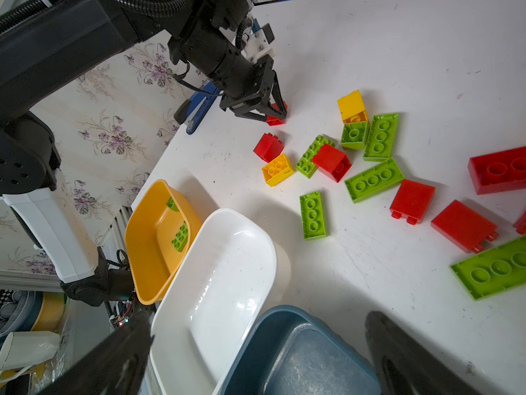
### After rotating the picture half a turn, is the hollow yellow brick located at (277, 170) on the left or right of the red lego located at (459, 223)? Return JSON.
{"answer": "right"}

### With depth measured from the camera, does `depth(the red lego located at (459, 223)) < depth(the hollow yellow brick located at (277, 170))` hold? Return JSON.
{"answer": "yes"}

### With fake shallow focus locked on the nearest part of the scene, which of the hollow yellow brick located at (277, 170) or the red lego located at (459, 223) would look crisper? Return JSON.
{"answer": "the red lego"}

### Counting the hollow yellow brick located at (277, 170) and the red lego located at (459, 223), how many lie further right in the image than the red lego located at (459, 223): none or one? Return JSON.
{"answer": "none"}

